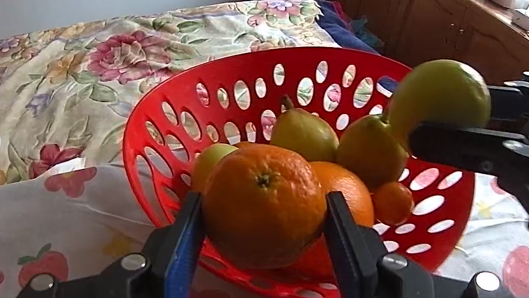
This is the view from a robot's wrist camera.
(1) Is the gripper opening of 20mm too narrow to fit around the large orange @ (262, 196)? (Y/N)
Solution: Y
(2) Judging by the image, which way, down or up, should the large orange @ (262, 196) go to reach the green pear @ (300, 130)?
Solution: up
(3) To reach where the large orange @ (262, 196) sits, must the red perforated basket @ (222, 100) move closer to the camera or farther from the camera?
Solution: closer
